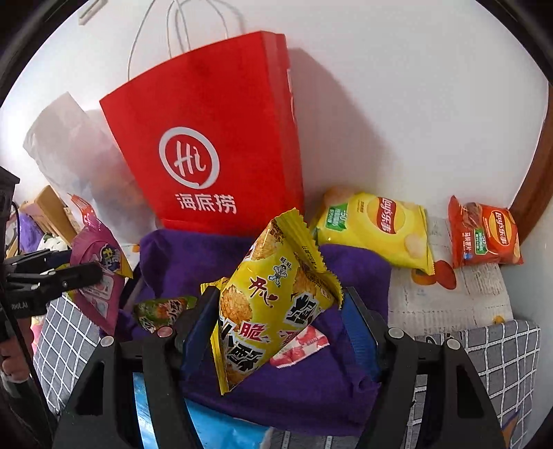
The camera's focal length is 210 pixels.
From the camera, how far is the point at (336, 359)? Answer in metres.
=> 0.185 metres
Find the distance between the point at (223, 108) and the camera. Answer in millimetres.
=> 159 millimetres
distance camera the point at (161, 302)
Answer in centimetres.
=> 21.2 centimetres
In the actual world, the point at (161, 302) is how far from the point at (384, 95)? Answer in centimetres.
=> 37.5 centimetres
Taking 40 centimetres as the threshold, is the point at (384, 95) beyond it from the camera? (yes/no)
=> No
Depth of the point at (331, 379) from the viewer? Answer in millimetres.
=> 170 millimetres
